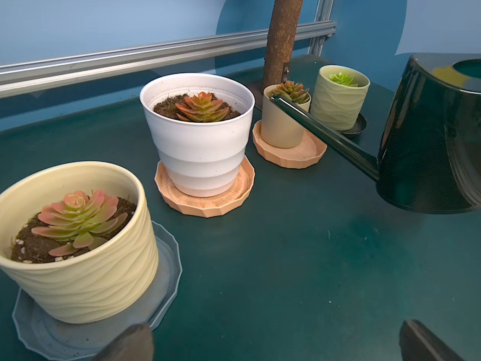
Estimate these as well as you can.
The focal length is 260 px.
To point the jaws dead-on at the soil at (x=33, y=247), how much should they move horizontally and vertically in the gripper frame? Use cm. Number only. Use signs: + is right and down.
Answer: [-18.6, 4.6]
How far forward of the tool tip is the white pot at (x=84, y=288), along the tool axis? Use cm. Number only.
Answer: 7.0
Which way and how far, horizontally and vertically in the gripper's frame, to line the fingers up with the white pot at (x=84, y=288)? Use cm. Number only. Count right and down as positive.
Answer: [-14.1, 6.5]
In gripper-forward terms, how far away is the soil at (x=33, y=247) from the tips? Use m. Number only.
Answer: 0.089
